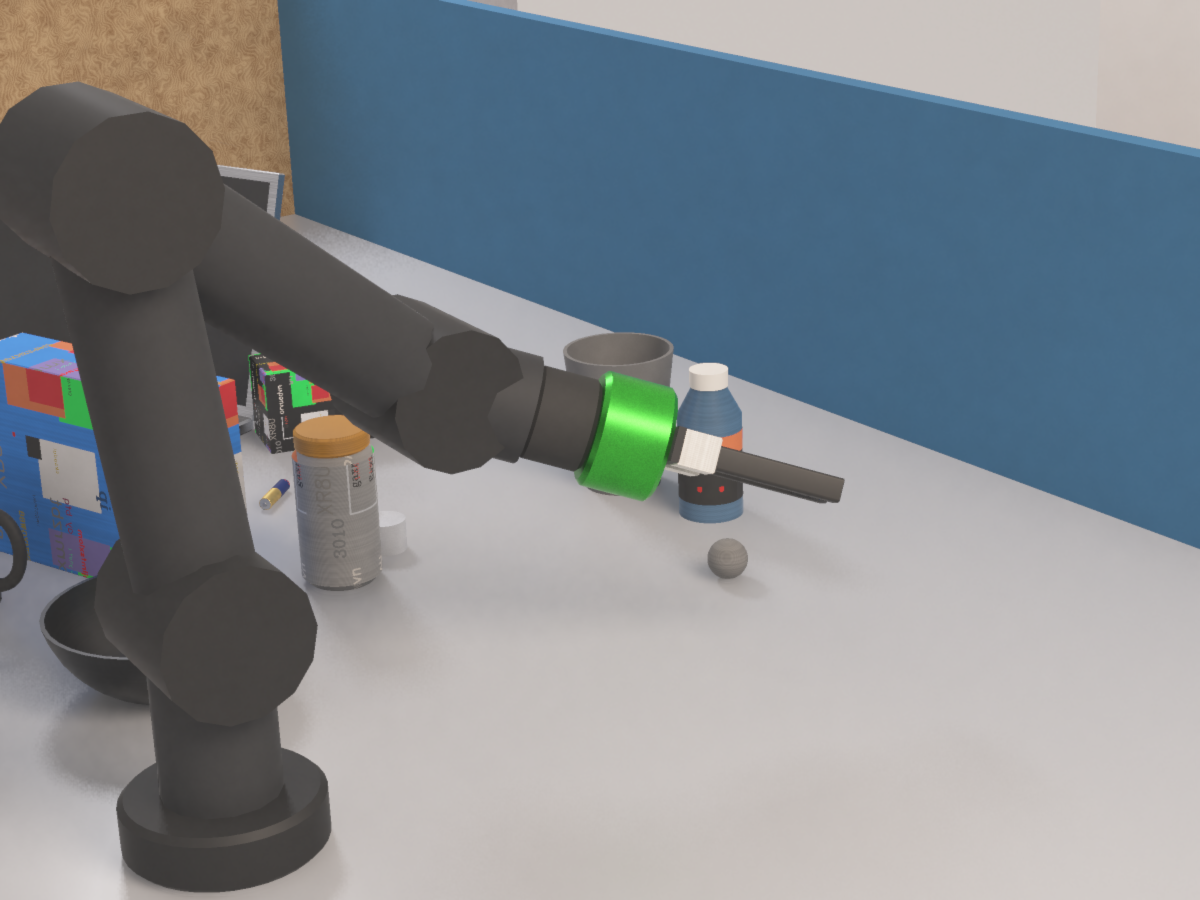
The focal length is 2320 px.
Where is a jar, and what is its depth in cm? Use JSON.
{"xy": [336, 504], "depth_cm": 167.4}
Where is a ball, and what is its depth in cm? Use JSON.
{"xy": [727, 558], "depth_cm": 168.3}
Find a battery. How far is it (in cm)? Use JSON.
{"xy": [274, 494], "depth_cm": 187.0}
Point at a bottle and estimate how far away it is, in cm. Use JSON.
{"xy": [718, 420], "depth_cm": 177.5}
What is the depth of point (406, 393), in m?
1.430
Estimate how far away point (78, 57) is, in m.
2.556
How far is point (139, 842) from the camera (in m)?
1.311
